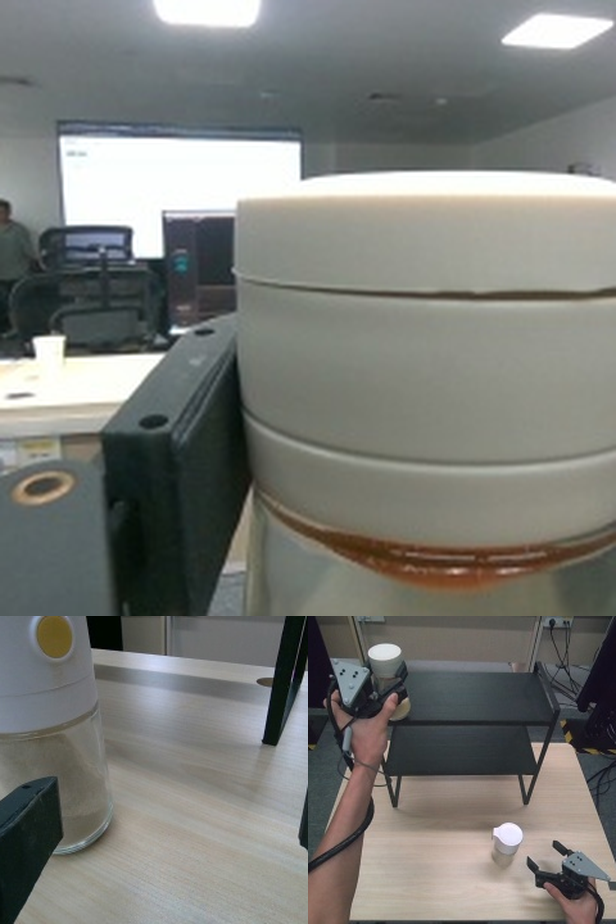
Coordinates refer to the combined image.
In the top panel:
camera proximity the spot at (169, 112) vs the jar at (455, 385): The jar at (455, 385).
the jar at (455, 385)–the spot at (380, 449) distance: 0.01 m.
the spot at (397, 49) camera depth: 3.73 m.
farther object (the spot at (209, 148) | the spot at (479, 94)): The spot at (479, 94).
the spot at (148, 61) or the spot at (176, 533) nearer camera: The spot at (176, 533).
